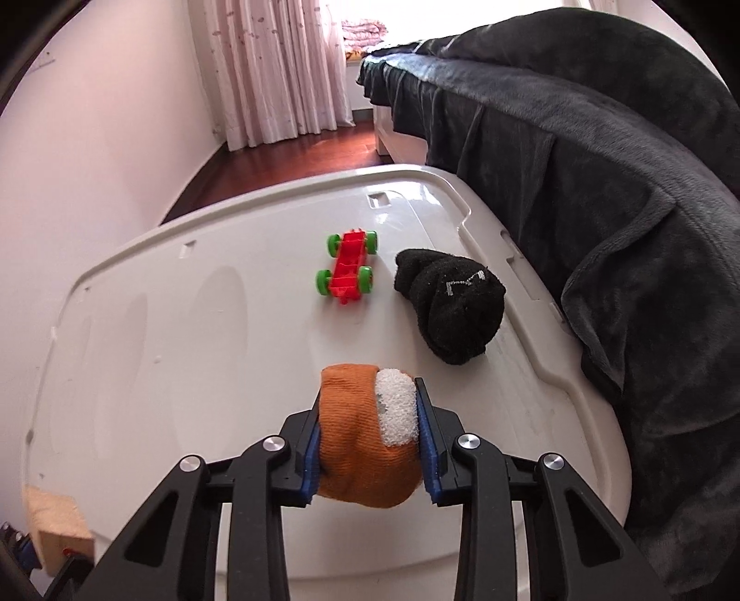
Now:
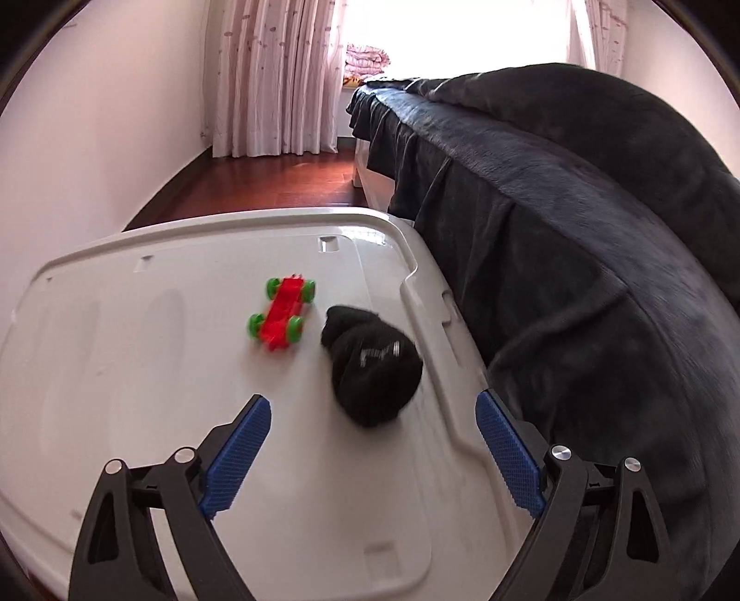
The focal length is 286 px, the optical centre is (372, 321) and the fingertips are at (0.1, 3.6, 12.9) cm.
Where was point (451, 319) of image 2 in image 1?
[513, 256]
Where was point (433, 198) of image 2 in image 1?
[472, 147]
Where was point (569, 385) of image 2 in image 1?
[636, 305]
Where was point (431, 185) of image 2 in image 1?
[468, 134]
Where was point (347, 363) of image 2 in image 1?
[433, 297]
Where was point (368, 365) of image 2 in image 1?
[456, 294]
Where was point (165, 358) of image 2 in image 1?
[230, 332]
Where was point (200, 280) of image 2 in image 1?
[254, 252]
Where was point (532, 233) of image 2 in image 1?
[579, 163]
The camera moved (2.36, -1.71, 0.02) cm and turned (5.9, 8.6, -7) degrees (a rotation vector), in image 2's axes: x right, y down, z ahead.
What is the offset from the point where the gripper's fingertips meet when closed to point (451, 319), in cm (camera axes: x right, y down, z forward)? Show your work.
Same point in image 1: (513, 256)
Lens distortion: too large to triangulate
Estimated depth ≈ 23.5 cm
Right of the camera = (x − centre x) × depth / focal length = (451 − 372) × 23.5 / 286 = 6.5 cm
Down from the camera = (y − centre y) × depth / focal length = (319 − 321) × 23.5 / 286 = -0.2 cm
From the fingertips = (right, down, depth) − fingertips = (6.5, -0.2, 23.5) − (0.1, 3.6, 12.9) = (6.4, -3.8, 10.6) cm
Between the fingers? no
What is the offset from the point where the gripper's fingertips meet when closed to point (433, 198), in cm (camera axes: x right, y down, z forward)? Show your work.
Same point in image 1: (472, 147)
Lens distortion: too large to triangulate
Estimated depth ≈ 29.6 cm
Right of the camera ≈ 6.8 cm
Down from the camera ≈ -13.9 cm
From the fingertips = (right, down, depth) − fingertips = (6.8, -13.9, 29.6) − (0.1, 3.6, 12.9) = (6.7, -17.5, 16.7) cm
Between the fingers? no
